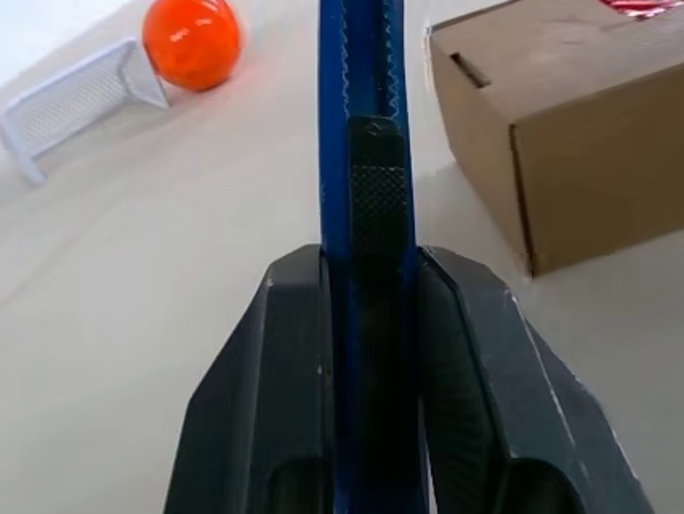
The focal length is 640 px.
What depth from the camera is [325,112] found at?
9.8cm

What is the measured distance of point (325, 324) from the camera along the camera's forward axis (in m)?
0.07

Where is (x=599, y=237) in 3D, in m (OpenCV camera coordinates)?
(0.084, -0.006, 0.207)

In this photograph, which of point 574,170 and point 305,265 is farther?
point 574,170

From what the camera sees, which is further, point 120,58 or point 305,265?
point 120,58

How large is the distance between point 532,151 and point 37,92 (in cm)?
33.8

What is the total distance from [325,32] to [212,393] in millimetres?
64

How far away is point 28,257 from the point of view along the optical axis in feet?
1.13

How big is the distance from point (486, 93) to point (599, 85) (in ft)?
0.11

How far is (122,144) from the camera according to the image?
1.416 feet

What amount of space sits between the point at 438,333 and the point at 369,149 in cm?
3.0

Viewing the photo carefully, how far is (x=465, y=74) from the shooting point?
0.708 feet

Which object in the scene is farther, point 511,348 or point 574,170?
point 574,170

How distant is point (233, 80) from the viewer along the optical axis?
46.5cm

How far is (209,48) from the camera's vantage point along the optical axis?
422 millimetres

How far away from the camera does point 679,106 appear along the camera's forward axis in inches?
7.19

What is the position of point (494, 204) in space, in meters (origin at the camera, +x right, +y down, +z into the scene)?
(0.055, -0.019, 0.229)

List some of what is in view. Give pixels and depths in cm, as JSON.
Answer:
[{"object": "orange ball", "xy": [193, 37], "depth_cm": 41.6}, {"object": "small white goal", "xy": [72, 108], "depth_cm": 42.0}]
